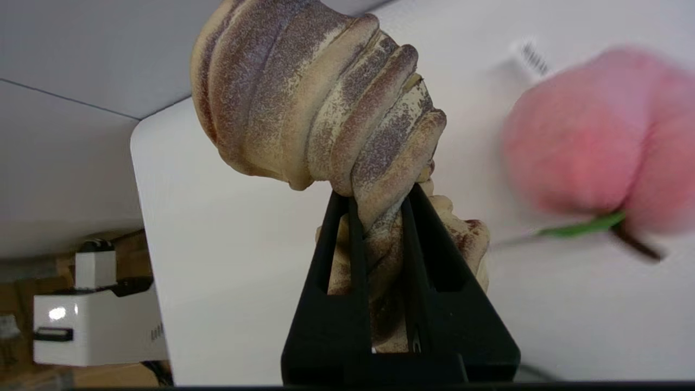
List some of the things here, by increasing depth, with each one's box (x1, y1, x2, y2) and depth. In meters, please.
- pink peach plush toy: [503, 47, 695, 232]; 0.180 m
- white device: [34, 241, 168, 366]; 1.019 m

